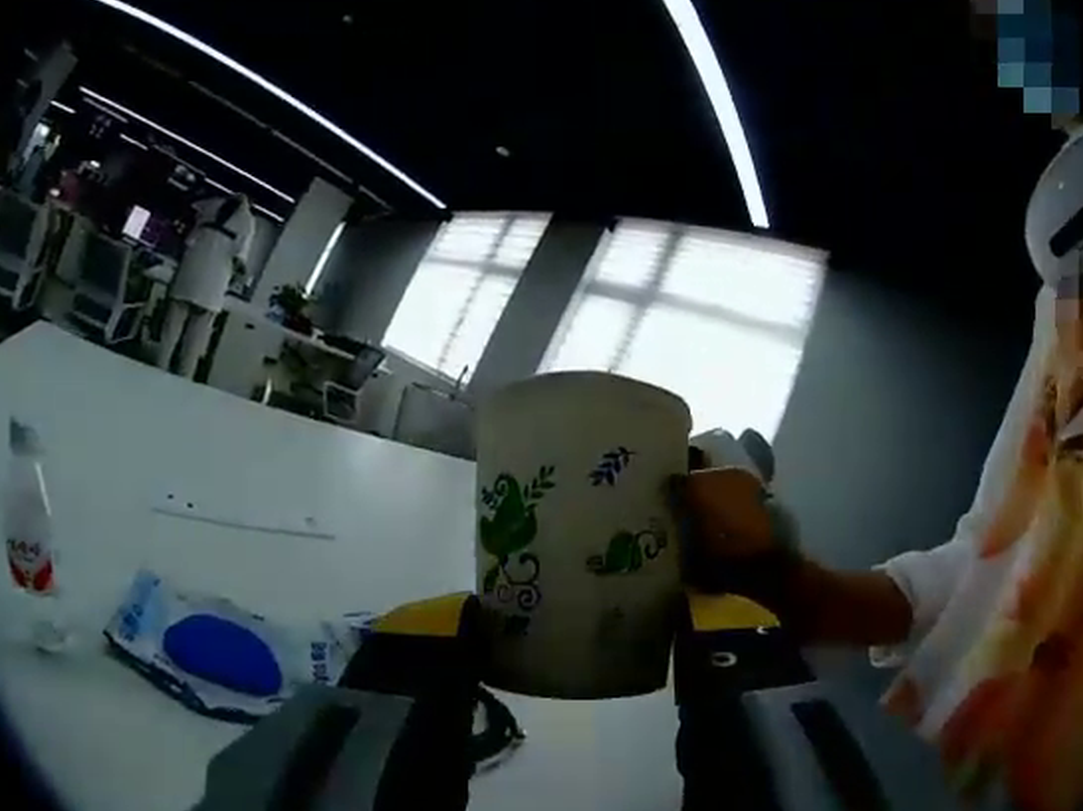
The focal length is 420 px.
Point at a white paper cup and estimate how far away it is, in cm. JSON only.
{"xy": [578, 449], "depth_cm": 9.5}
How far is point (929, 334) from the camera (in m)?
1.78
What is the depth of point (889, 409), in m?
1.85
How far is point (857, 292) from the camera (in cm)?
210.4
